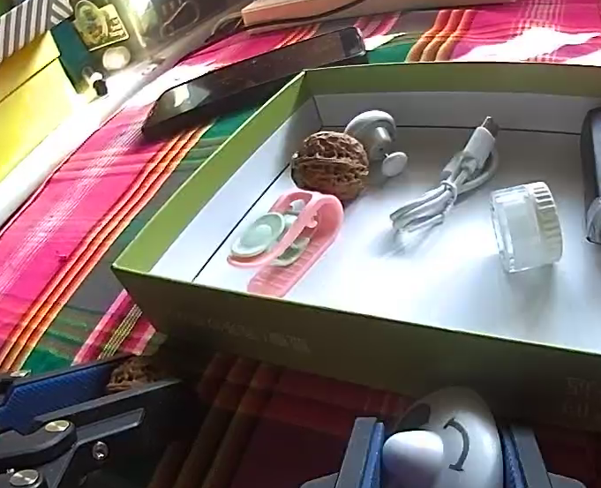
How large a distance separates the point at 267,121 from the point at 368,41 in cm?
17.6

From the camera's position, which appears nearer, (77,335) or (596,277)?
(596,277)

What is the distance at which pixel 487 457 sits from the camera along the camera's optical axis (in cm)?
10.0

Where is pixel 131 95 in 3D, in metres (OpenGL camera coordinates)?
(-0.173, 0.147, -0.512)

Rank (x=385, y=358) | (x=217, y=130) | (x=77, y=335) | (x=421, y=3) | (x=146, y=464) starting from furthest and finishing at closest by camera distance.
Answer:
(x=421, y=3) → (x=217, y=130) → (x=77, y=335) → (x=146, y=464) → (x=385, y=358)

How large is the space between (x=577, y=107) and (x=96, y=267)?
0.243 m

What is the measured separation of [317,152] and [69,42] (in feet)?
1.804

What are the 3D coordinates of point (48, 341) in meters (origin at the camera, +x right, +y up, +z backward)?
(-0.125, -0.043, -0.241)

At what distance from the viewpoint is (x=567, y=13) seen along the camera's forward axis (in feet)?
1.111

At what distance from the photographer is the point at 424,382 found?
13.8 centimetres

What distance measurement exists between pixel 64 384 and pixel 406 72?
7.60 inches

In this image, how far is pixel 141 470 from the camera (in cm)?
16.6

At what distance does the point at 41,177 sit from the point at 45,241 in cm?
14.2

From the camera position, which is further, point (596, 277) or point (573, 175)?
point (573, 175)

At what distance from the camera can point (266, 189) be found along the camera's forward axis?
0.257m

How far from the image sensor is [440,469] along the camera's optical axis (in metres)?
0.102

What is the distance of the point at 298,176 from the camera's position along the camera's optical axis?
0.729 ft

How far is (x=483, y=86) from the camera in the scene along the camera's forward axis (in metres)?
0.225

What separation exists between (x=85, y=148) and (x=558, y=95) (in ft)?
1.147

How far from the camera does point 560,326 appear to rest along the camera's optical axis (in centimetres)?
14.8

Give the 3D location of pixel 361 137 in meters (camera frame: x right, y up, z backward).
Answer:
(0.025, 0.046, -0.231)

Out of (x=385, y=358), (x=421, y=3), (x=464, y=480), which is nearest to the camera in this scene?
(x=464, y=480)

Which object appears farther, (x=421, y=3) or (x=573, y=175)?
(x=421, y=3)
